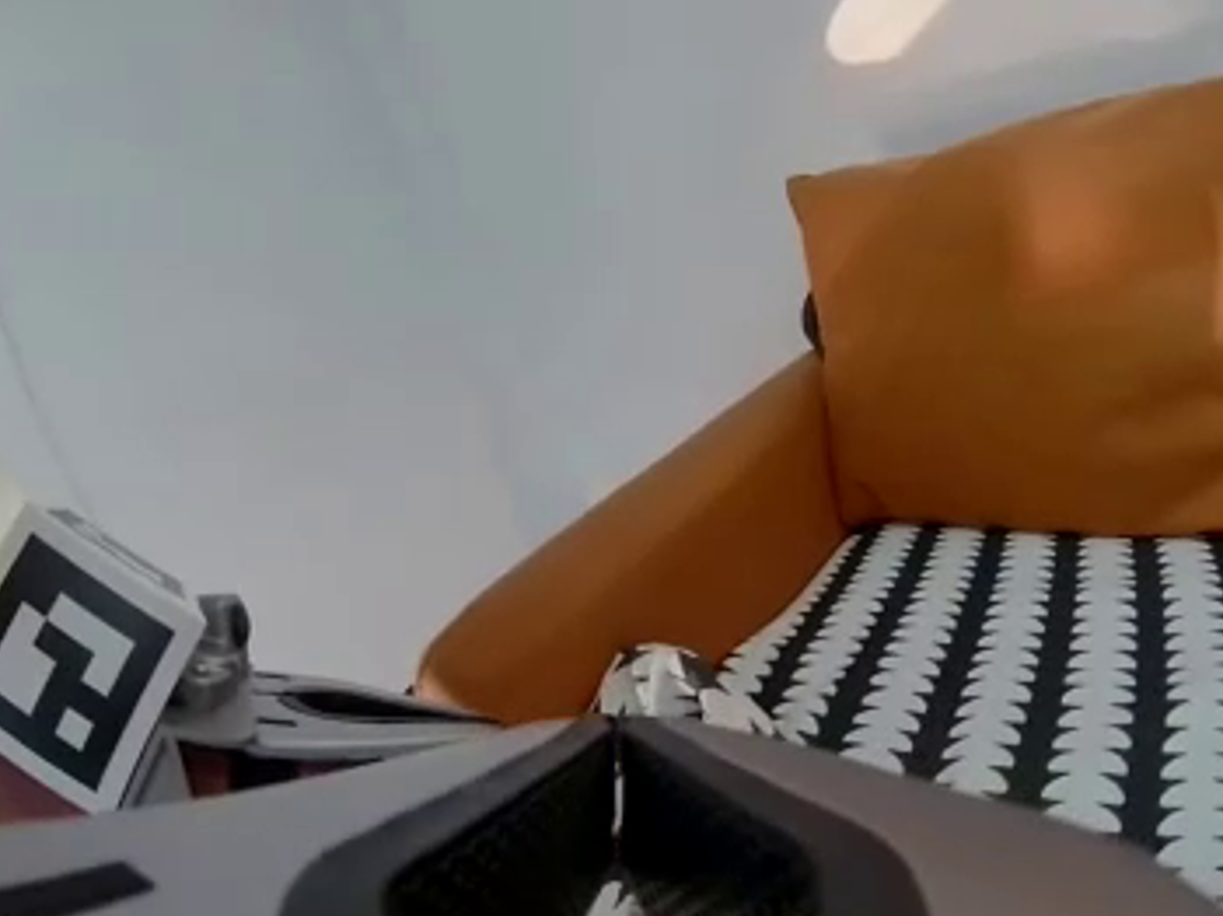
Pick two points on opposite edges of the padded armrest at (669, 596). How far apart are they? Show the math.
Actual span ~ 16.0 cm
Edges: (602, 504), (716, 660)
Span in the image = sqrt((716 - 602)**2 + (660 - 504)**2) = 193 px
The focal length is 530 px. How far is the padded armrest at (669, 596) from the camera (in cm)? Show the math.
Depth = focal length * actual span / span in the image = 530 * 16.0 / 193 = 43.9 cm
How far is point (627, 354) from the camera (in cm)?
96.0
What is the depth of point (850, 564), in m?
0.492
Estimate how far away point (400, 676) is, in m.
1.094
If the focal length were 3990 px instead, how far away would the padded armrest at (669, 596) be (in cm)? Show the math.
Depth = focal length * actual span / span in the image = 3990 * 16.0 / 193 = 330.8 cm
